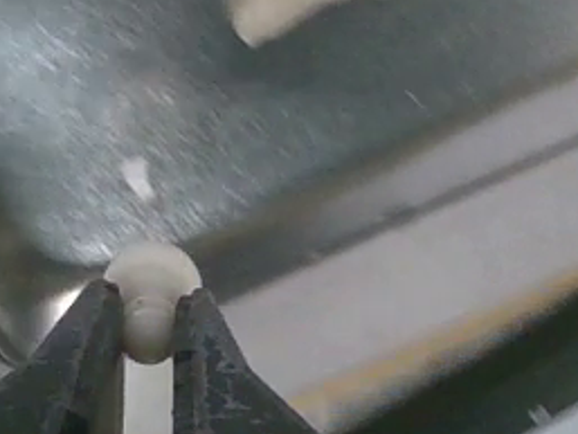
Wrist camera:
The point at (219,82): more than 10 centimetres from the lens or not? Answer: yes
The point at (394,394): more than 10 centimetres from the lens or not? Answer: yes
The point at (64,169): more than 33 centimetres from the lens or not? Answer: no
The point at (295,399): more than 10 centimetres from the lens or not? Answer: yes
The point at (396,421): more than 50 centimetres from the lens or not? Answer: no
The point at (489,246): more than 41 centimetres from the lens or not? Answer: no
